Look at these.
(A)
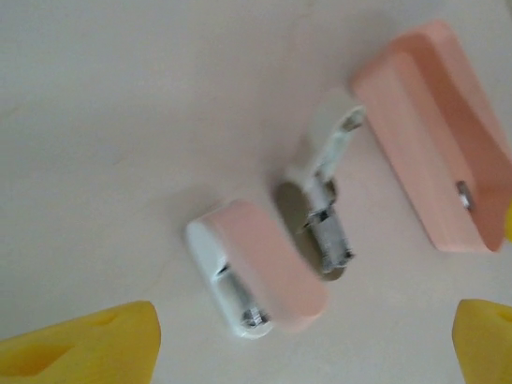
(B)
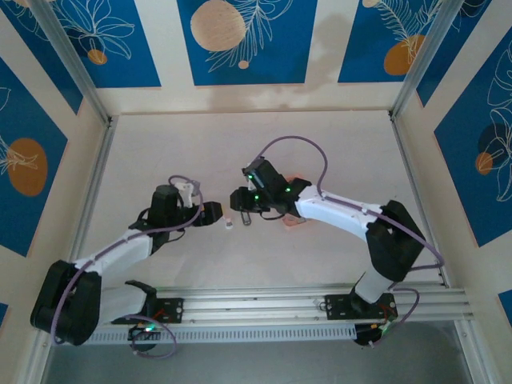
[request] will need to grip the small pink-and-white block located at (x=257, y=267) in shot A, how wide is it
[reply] 1.8 inches
